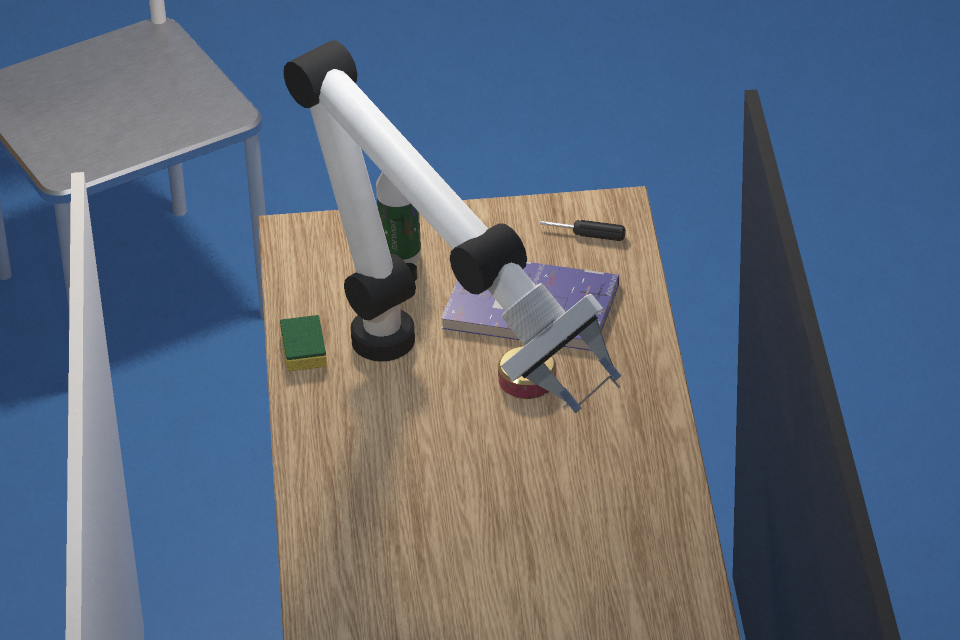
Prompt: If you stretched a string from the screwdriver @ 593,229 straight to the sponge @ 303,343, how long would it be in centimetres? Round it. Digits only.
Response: 51

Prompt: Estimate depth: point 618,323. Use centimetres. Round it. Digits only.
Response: 498

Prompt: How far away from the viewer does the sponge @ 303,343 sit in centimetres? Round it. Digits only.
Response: 492

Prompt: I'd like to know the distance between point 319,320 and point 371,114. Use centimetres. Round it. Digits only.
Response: 42

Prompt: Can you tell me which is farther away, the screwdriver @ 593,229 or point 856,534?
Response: screwdriver @ 593,229

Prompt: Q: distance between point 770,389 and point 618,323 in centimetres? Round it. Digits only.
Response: 30

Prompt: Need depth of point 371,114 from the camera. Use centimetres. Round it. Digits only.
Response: 468

